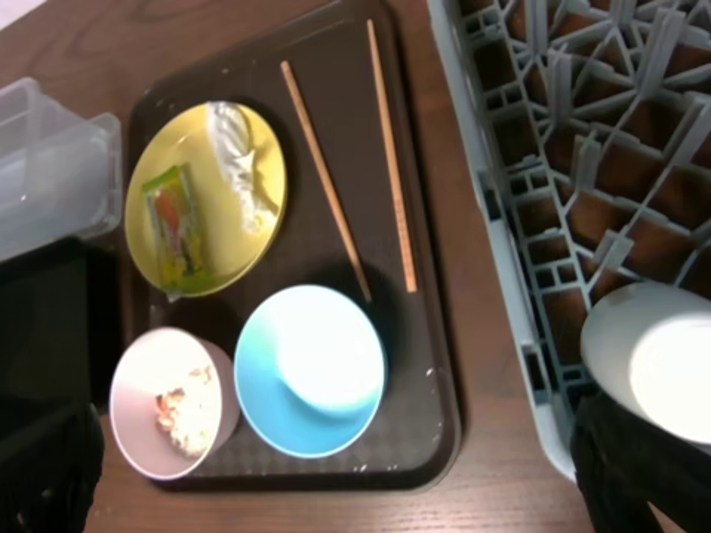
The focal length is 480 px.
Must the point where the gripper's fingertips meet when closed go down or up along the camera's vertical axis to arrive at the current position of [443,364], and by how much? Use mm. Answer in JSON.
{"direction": "down", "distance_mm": 36}

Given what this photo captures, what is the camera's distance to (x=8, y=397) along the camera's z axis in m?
0.28

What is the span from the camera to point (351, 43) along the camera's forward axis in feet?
1.37

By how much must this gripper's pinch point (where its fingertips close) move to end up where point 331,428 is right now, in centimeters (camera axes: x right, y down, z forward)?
(-1.3, 8.8, 26.7)

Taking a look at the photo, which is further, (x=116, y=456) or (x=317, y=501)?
(x=116, y=456)

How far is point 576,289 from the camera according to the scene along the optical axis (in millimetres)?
317

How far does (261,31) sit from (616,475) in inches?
18.66

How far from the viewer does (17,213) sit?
43.0cm

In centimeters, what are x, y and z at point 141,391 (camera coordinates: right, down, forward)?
(-19.1, 11.2, 41.8)

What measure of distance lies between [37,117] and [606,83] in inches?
18.70

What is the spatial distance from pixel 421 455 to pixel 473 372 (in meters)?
0.07

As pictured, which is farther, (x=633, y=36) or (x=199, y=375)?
(x=199, y=375)

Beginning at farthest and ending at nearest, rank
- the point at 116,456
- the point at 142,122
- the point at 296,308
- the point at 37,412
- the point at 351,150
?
the point at 142,122 > the point at 116,456 > the point at 351,150 > the point at 296,308 > the point at 37,412

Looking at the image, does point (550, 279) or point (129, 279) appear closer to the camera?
point (550, 279)

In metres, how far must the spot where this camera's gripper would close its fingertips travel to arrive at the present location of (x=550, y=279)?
0.27

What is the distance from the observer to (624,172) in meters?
0.32

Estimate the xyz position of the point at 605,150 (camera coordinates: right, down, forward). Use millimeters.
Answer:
(162, -76, 321)

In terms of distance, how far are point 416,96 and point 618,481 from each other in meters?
0.35

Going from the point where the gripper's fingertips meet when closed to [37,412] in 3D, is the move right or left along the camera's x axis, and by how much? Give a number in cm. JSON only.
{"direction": "left", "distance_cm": 17.4}

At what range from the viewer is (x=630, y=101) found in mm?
322

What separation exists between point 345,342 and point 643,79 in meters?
0.27

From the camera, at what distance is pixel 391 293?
0.37 m

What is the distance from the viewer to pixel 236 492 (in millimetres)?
390

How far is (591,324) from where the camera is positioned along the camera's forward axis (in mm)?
289

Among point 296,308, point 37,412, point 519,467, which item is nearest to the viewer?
point 37,412

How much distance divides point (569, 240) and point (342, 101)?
0.22 metres

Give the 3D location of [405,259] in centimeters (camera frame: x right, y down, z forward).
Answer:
(3.7, -0.5, 36.7)
